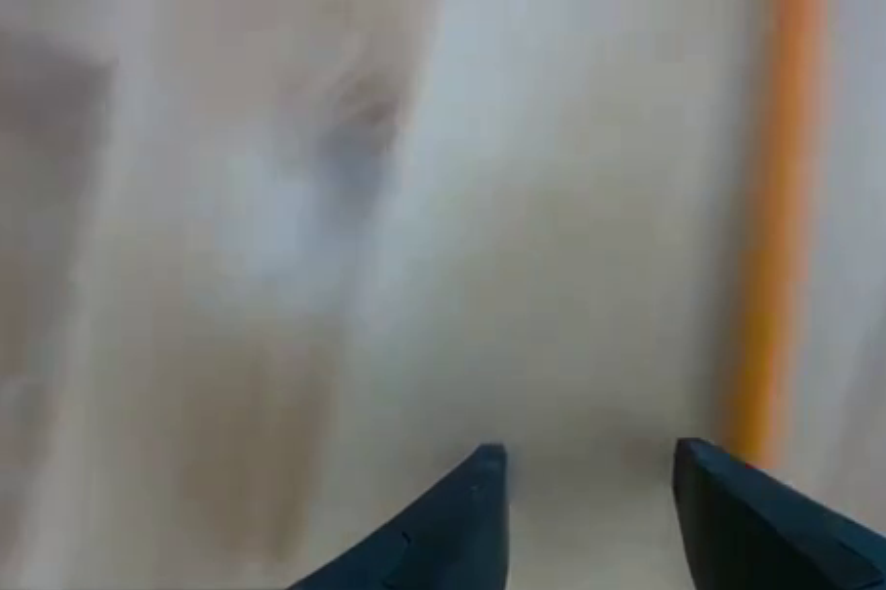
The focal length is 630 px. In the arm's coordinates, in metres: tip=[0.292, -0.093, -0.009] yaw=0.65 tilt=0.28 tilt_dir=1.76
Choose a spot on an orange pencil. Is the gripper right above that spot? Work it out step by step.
Orange pencil: at (771, 266)
Spot straight below the gripper: (590, 467)
Error right in the image ~ 0.032 m
Error up in the image ~ 0.034 m
Image right, in the arm's axes = (cos(yaw), sin(yaw)) = (cos(0.65), sin(0.65)) = (0.796, 0.605)
Image up, in the arm's axes = (-sin(yaw), cos(yaw)) = (-0.605, 0.796)
Move = error right * image right + error up * image up = 0.032 * (0.796, 0.605) + 0.034 * (-0.605, 0.796) = (0.005, 0.046) m
Goal = tip + move = (0.292, -0.093) + (0.005, 0.046) = (0.297, -0.047) m
Length of the move = sqrt(0.005**2 + 0.046**2) = 0.046 m
Lined up (within 0.02 m)? 0.046 >= 0.02, so no
